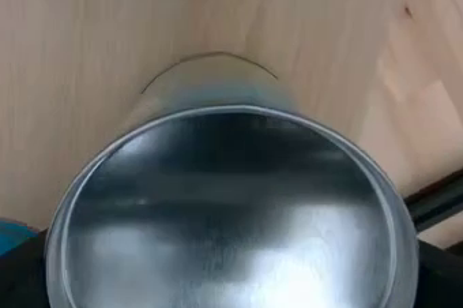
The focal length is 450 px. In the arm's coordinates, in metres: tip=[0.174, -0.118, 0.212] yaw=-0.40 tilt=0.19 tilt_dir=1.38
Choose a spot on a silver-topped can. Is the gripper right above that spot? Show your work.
Silver-topped can: at (229, 266)
Going straight down, the gripper lands at: (221, 234)
Gap right in the picture ~ -0.001 m
Gap up in the picture ~ 0.004 m
Picture right, in the arm's axes = (cos(yaw), sin(yaw)) = (cos(-0.40), sin(-0.40)) = (0.921, -0.389)
Picture up, in the arm's axes = (-sin(yaw), cos(yaw)) = (0.389, 0.921)
Move = gap right * picture right + gap up * picture up = -0.001 * (0.921, -0.389) + 0.004 * (0.389, 0.921) = (0.001, 0.004) m
Target = tip + move = (0.174, -0.118) + (0.001, 0.004) = (0.175, -0.114) m
Length of the move = sqrt(0.001**2 + 0.004**2) = 0.004 m
Lined up (within 0.02 m)? 0.004 < 0.02, so yes
